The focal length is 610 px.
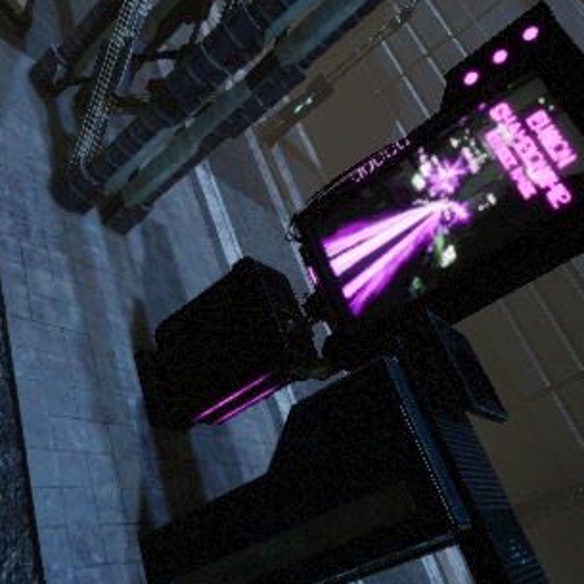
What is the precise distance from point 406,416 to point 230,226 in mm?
8934

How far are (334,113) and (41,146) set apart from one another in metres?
16.6

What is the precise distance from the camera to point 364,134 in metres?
23.2

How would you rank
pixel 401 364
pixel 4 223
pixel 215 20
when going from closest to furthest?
pixel 401 364 < pixel 4 223 < pixel 215 20

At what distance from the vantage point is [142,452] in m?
7.30

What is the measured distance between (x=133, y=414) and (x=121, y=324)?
4.71 feet

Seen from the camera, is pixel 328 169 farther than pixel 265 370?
Yes

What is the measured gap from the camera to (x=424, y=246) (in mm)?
6557

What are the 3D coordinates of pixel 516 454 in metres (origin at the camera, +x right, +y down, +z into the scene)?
(6.15, 4.62, 17.45)

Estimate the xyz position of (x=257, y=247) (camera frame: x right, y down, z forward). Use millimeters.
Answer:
(-858, -945, 14125)

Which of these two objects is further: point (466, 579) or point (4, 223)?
point (466, 579)

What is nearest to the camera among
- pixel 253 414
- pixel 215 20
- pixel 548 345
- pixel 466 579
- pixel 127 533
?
pixel 127 533

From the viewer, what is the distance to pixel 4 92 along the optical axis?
9204mm

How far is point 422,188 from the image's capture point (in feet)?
22.2

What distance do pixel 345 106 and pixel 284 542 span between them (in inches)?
818

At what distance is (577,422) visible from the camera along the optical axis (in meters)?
16.8

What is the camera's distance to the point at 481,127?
21.6ft

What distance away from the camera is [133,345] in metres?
8.34

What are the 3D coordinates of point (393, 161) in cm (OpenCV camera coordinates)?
(106, -138, 698)

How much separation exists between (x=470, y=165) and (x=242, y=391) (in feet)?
11.4

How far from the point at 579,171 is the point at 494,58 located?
151 cm

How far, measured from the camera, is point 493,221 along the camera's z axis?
20.5 feet

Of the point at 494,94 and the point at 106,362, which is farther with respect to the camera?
the point at 106,362
